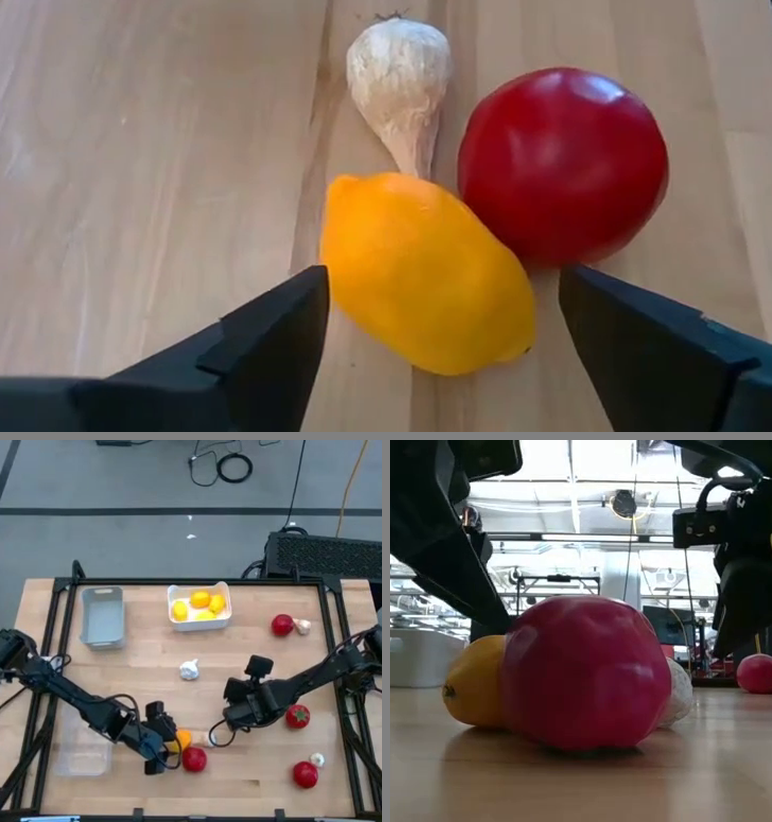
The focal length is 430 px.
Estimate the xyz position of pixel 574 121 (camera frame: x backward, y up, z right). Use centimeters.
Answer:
(-12.7, 2.8, 5.6)

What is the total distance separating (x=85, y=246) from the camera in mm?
162

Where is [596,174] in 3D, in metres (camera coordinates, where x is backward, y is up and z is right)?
(-0.124, 0.012, 0.062)

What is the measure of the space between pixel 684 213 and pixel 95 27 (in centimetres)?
26.8

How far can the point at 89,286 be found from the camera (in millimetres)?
158

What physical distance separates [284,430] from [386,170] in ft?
0.37

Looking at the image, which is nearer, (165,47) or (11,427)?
(11,427)

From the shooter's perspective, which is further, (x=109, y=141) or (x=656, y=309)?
(x=109, y=141)

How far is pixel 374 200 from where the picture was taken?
127 millimetres

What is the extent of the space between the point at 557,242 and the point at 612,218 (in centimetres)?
1.8

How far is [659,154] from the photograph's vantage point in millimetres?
126

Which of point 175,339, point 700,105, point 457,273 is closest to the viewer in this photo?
point 457,273

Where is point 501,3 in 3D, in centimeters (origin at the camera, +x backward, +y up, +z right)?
(-21.0, 10.5, 5.7)

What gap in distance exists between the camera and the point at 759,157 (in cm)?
19.0

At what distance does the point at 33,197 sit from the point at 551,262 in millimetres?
191

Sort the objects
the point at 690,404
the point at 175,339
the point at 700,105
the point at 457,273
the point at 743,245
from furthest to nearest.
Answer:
the point at 700,105 > the point at 743,245 > the point at 175,339 > the point at 457,273 > the point at 690,404

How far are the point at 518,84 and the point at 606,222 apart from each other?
0.171 feet

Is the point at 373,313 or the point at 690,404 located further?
the point at 373,313

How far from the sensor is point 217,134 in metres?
0.18

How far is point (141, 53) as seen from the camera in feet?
0.62

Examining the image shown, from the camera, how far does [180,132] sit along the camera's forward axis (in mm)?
179

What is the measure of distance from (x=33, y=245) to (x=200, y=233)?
5.8 cm

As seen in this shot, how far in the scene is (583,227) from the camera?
0.422 ft
